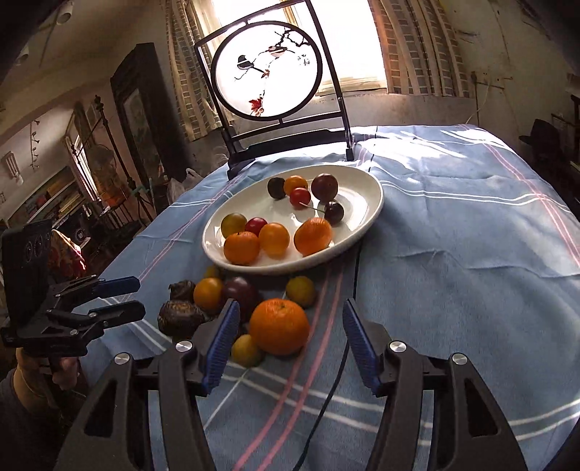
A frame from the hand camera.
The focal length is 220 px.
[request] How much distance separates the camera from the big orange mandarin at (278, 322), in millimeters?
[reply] 152mm
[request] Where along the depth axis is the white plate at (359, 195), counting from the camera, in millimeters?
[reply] 303mm
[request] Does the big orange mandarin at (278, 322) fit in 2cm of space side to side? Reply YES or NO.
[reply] NO
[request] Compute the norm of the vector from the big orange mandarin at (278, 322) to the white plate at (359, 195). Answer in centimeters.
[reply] 22.4cm
